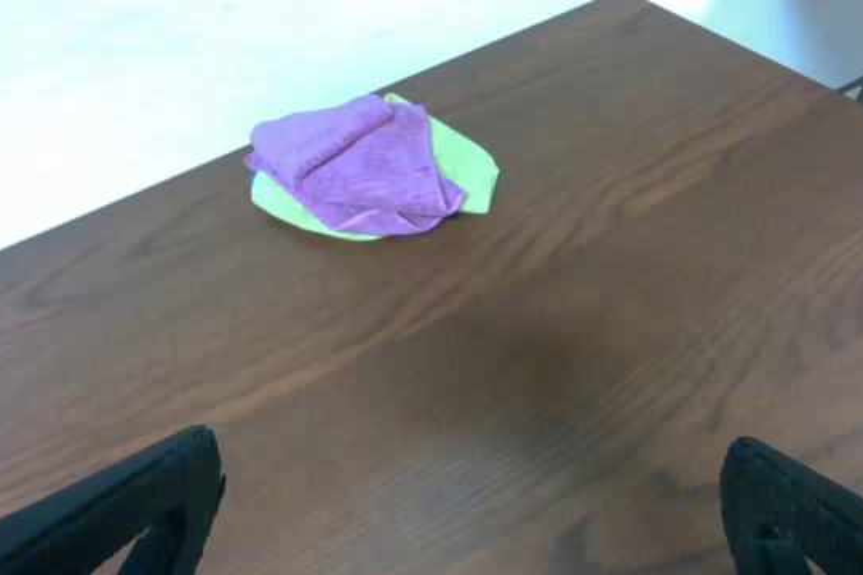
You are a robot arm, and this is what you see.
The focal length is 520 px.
Q1. Looking down from my wrist, is the purple cloth at (345,154) off to my left? Yes or no?
A1. Yes.

Q2. how far till the fingertips are even with the purple cloth at (345,154)
I need it in millimeters.
A2. 389

Q3. Please report the distance between the fingertips and the green cloth at (465,165). I need it in millimeters.
A3. 416

